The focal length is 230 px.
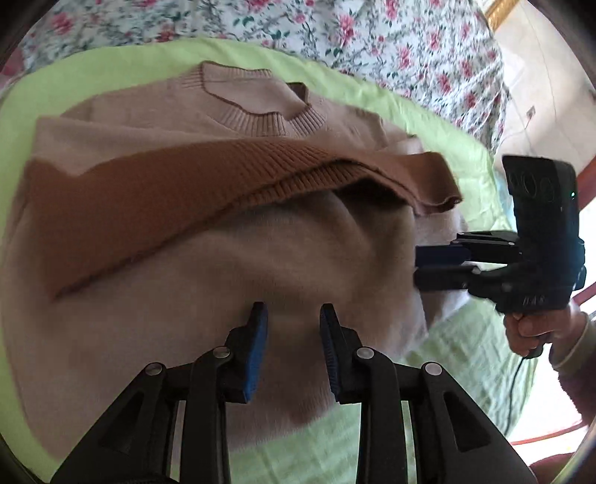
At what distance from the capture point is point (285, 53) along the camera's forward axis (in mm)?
235

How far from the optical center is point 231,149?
125 mm

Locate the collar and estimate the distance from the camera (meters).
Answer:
[261, 119], 0.199 meters

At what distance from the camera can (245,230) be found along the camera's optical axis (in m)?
0.137

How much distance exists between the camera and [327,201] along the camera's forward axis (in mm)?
160

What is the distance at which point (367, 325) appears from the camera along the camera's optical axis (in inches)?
5.24

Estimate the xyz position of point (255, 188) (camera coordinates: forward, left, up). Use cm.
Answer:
(12.5, 2.2, 3.4)

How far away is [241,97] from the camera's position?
0.640 ft

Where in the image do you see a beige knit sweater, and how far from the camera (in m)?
(298,268), 0.140 m

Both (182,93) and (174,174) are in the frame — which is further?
(182,93)

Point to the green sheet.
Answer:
(93,71)

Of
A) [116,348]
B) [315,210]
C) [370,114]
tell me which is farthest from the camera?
[370,114]

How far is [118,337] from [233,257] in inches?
3.40

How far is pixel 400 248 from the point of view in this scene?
0.162 metres

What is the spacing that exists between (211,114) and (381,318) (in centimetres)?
22.2

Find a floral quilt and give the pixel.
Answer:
[373, 48]

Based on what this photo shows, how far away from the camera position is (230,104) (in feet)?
0.619

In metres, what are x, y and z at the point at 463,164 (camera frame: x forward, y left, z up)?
(0.422, -0.419, 0.209)

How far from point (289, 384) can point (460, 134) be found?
703 millimetres

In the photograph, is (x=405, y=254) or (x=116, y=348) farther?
(x=405, y=254)

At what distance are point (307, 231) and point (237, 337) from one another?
3.41 inches
